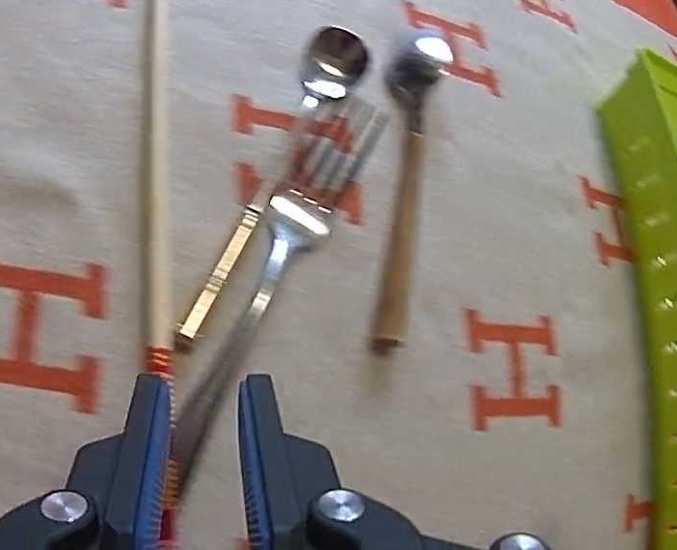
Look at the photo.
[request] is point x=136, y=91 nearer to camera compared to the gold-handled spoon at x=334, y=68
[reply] Yes
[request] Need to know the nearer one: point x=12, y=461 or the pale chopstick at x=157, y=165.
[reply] Point x=12, y=461
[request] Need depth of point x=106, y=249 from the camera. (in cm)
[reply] Around 17.1 cm
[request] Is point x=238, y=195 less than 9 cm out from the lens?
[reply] No
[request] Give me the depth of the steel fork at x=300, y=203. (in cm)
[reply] Around 20.4 cm
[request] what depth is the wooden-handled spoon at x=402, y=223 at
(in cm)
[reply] Around 21.8 cm
